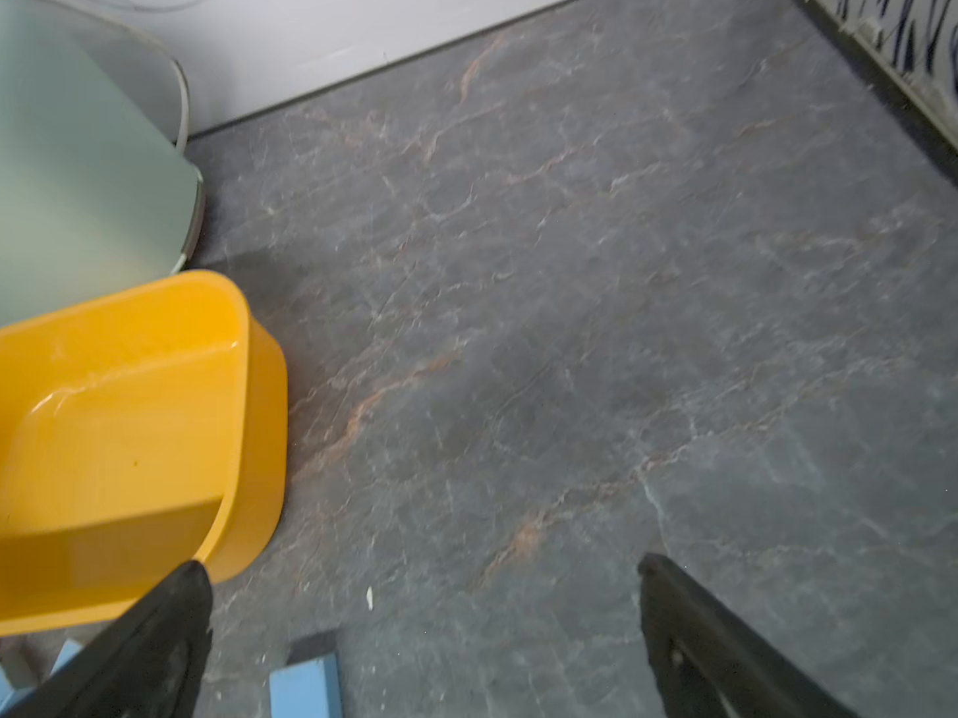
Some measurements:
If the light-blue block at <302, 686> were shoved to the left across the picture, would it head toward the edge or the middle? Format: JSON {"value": "the edge"}
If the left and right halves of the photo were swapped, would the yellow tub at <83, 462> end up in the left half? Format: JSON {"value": "no"}
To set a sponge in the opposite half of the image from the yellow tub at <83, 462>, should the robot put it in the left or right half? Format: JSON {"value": "right"}
